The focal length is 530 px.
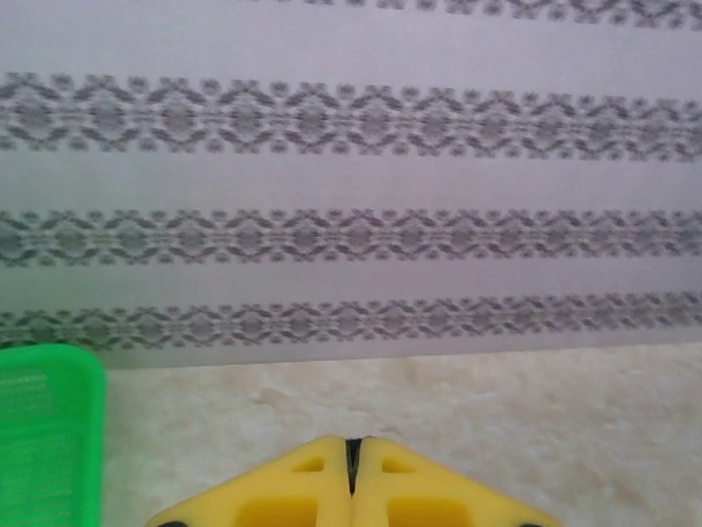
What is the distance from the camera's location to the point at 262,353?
683mm

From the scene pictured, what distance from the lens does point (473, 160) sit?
54.7 centimetres

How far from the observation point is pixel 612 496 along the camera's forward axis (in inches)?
23.40

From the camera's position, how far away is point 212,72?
453 millimetres

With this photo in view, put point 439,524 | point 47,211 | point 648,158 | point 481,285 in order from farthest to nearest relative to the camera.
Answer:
1. point 481,285
2. point 648,158
3. point 47,211
4. point 439,524

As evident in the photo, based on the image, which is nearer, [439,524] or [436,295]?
[439,524]

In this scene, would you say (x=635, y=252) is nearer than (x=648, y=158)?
No

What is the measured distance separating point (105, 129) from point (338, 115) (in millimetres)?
208

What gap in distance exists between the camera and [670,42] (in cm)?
49.7

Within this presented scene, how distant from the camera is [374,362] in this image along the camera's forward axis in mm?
714

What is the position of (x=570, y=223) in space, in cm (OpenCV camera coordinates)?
(25.6, -4.6, 62.1)

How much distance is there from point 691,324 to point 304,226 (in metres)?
0.606

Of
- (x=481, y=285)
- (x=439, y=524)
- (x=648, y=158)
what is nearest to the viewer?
(x=439, y=524)

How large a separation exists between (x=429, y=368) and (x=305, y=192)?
1.028 feet

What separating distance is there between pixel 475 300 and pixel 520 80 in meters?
0.284

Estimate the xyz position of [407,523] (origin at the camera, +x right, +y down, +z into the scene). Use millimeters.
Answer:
(8, 36, 72)

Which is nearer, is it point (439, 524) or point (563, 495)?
point (439, 524)

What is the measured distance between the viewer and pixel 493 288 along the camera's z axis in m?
0.670

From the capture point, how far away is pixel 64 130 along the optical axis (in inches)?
18.27

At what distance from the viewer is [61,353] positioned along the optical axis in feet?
1.818

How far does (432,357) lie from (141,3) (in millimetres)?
536

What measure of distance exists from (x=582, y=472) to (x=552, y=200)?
1.046 feet

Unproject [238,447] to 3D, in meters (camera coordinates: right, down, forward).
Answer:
(-0.128, 0.209, 0.597)
